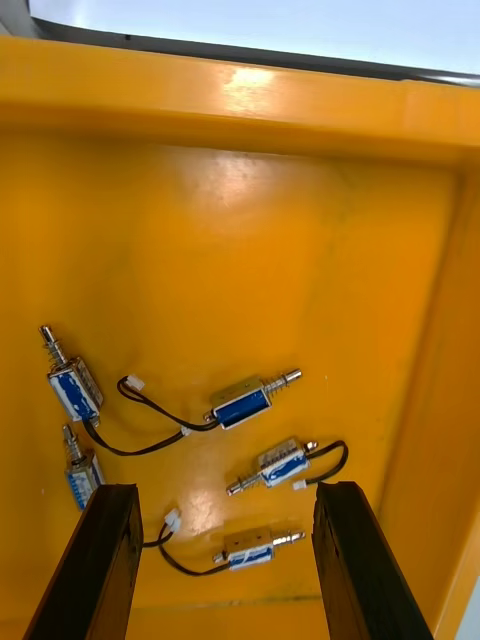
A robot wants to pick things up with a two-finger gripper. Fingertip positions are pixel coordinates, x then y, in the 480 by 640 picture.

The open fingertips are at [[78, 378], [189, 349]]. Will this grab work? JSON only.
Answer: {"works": false, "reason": "finger_hits_object"}

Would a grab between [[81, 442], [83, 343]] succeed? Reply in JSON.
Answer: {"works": false, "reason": "blocked"}

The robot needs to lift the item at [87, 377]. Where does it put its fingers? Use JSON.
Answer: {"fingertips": [[32, 379], [104, 357]]}

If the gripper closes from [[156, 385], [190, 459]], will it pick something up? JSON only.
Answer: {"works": false, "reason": "slips"}

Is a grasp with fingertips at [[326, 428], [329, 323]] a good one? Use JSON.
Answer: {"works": false, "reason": "misses"}

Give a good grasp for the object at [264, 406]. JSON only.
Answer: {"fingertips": [[221, 371], [238, 431]]}

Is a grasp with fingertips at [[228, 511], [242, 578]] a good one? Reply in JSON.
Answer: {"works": true}

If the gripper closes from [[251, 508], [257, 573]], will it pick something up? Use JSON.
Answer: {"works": true}

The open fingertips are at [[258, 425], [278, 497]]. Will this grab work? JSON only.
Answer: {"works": true}

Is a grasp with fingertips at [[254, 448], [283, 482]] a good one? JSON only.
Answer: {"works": true}

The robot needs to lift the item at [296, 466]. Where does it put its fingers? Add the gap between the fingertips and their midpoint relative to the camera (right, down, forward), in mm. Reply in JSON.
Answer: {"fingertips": [[270, 433], [293, 481]], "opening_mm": 41, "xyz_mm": [32, 90, 239]}

